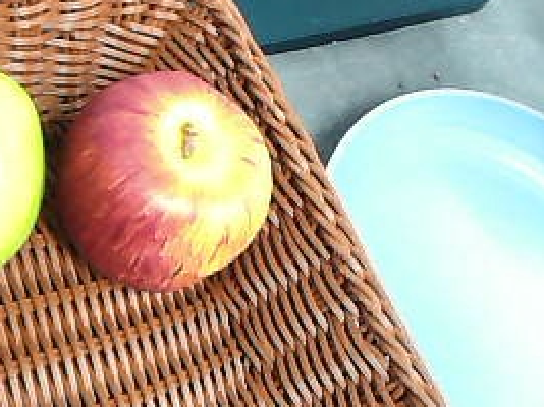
For this image, determine the depth of the spot at [13, 110]. (in centimeters) 28.7 cm
Which is closer to where the photo was taken from, the spot at [457, 353] or the spot at [5, 269]? the spot at [5, 269]
How far does the spot at [398, 186] lie from the point of view of this shot (centimeters)? 45.1 cm
Checking: how far is the spot at [168, 153] from my camera right now (centimeters)? 29.9 cm
What's the distance to the spot at [113, 312] from the camera position (centimeters)? 33.9 cm
Estimate the camera's range to the spot at [210, 165]. (in centimeters) 30.4 cm
Determine the distance from the spot at [13, 110] to the spot at [168, 153]. (in centimeters) 5.1 cm
